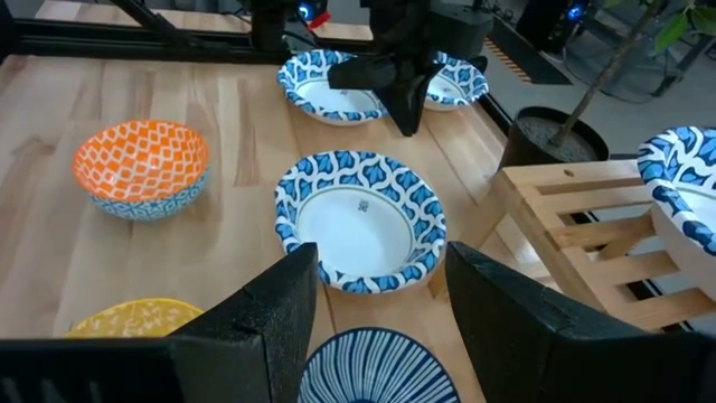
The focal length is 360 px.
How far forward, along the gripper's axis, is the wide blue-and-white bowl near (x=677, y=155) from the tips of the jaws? Looks like 6.0 inches.
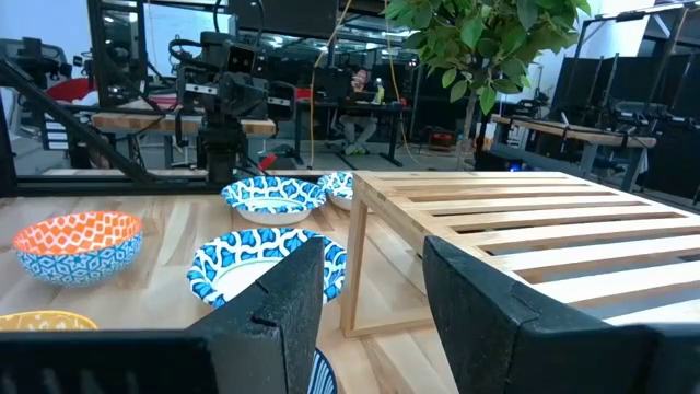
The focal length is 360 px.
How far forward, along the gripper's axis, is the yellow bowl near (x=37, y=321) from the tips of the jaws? Looks like 4.8 inches.
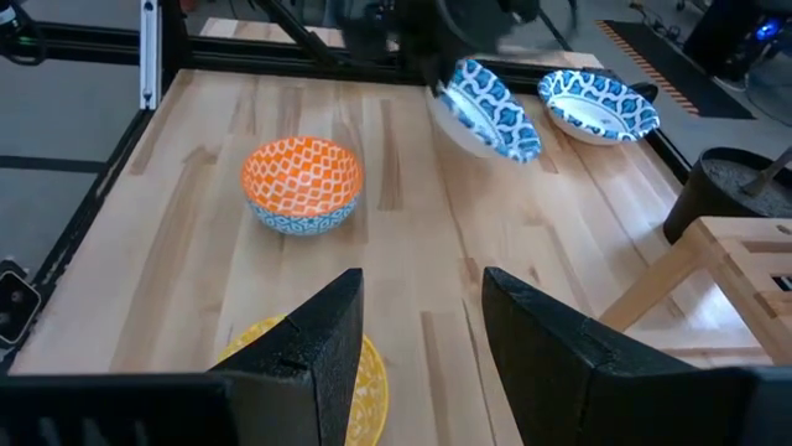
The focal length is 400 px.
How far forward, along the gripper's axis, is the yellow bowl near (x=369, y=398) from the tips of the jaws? Looks like 5.3 inches.
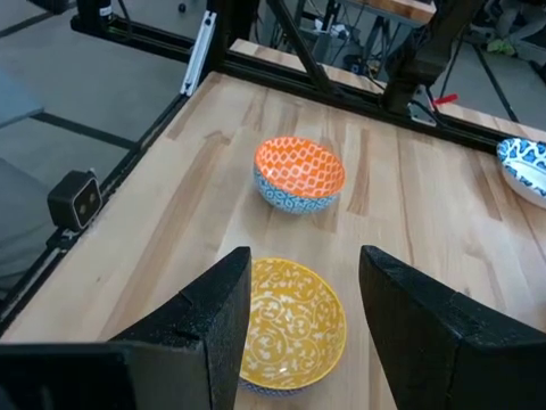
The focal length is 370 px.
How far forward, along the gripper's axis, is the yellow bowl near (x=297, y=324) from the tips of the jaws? Looks like 8.1 inches.
